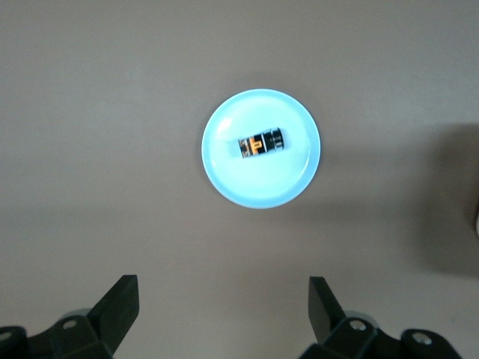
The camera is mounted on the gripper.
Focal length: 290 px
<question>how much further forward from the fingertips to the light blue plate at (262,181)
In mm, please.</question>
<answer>316 mm</answer>
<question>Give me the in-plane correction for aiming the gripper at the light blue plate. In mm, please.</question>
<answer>43 mm right, 37 mm up</answer>
